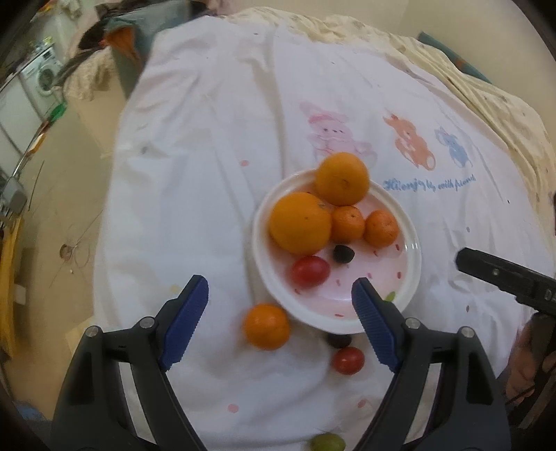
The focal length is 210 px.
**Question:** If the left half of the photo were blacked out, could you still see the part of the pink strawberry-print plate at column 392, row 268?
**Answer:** yes

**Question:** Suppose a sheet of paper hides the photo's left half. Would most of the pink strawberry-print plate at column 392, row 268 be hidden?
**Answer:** no

